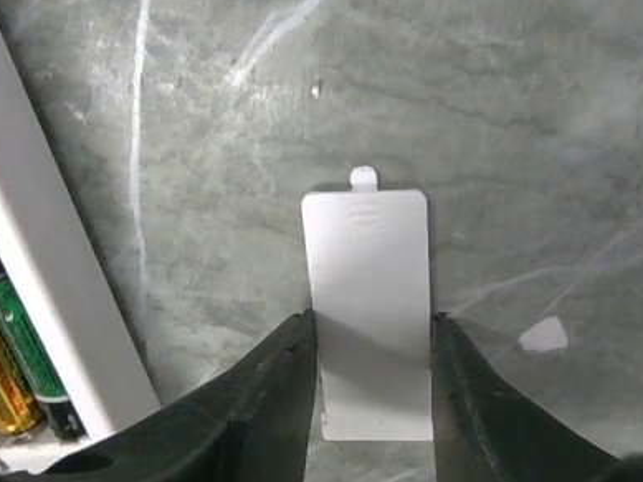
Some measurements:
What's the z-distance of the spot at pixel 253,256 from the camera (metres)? 0.148 m
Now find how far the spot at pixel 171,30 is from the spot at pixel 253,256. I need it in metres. 0.046 m
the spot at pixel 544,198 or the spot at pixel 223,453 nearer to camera the spot at pixel 223,453
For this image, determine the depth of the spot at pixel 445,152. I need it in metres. 0.132 m
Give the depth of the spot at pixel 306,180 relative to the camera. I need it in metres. 0.139 m
